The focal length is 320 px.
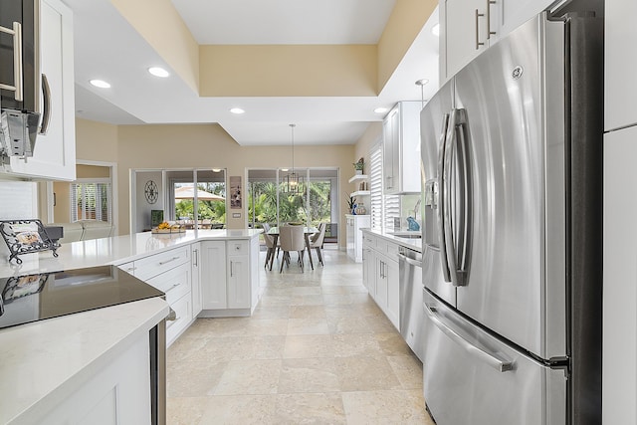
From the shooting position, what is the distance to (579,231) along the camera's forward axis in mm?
926

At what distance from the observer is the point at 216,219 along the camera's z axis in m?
8.21

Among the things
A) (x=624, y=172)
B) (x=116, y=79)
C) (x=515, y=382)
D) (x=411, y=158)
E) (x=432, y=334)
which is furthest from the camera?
(x=411, y=158)

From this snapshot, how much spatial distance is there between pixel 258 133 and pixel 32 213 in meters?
5.11

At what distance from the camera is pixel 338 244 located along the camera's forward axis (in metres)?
8.45

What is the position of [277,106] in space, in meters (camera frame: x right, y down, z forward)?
(-0.49, -1.25, 3.85)

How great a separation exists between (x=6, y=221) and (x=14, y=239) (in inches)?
5.7

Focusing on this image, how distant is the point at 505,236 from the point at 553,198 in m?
0.20

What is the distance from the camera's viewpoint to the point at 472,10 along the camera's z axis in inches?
58.1

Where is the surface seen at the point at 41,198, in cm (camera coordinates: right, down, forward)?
(-573, -29, 670)

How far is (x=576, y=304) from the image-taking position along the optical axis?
3.04 ft

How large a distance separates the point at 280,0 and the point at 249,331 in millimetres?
2888

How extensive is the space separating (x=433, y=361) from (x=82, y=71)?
3.49 meters

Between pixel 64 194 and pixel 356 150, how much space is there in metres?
6.89

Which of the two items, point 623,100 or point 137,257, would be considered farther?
point 137,257

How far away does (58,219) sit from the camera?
7.37 m

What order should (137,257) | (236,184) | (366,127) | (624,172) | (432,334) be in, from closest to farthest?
1. (624,172)
2. (432,334)
3. (137,257)
4. (366,127)
5. (236,184)

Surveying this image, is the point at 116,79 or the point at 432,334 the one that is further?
the point at 116,79

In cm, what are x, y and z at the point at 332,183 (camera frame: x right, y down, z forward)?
(38, -76, 854)

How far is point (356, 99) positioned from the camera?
3605mm

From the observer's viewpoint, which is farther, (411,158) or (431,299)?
(411,158)

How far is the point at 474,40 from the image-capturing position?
147cm

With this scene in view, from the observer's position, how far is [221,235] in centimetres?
346
